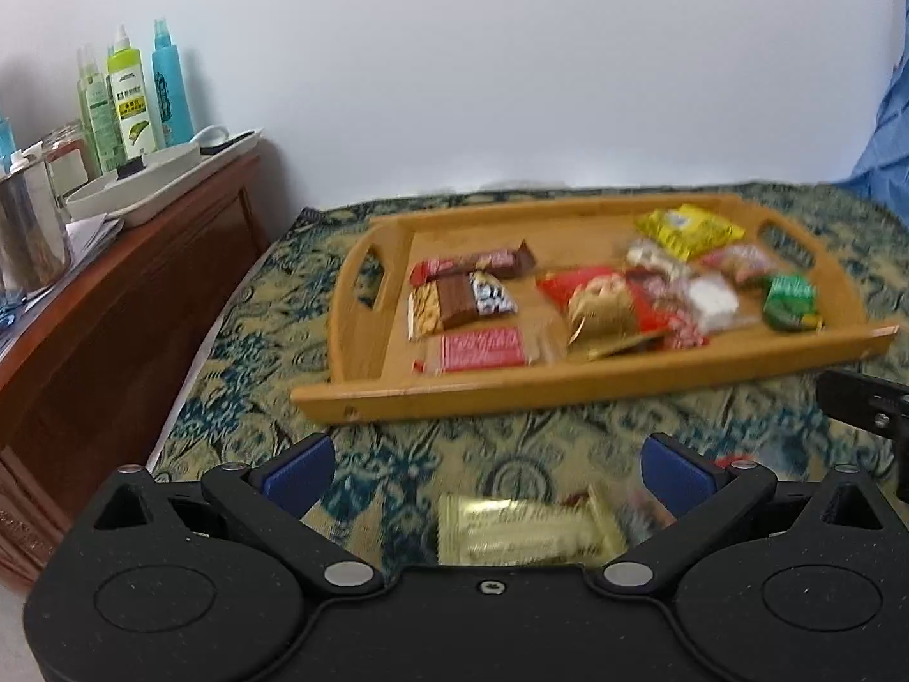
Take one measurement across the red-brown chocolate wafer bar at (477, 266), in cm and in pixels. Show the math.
Physical span ≈ 9.4 cm
Edge pixels: (409, 280), (534, 256)
Span in the image = sqrt((534 - 409)^2 + (280 - 256)^2) = 127 px
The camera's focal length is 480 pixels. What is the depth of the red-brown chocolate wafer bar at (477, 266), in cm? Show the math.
Depth = focal length * physical span / span in the image = 480 * 9.4 / 127 = 35.5 cm
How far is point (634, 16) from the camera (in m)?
0.509
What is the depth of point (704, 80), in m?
0.555
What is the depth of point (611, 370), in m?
0.232
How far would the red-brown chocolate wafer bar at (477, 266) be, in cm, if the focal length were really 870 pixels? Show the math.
Depth = focal length * physical span / span in the image = 870 * 9.4 / 127 = 64.4 cm
